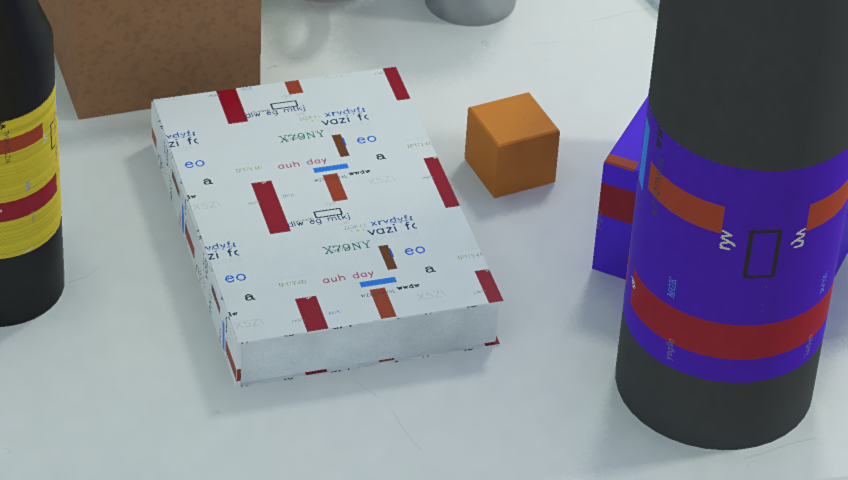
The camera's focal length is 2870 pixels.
How far away does the cube at column 511, row 144 sit from the point where this was shot in m? Digits only.
Answer: 1.35
The book at column 322, row 226 is how far from the camera in m? Digits only.
Answer: 1.30
What's the camera-distance offset of the surface at column 490, row 159 beyond the surface at column 696, row 66 in m? Digits only.
Answer: 0.23
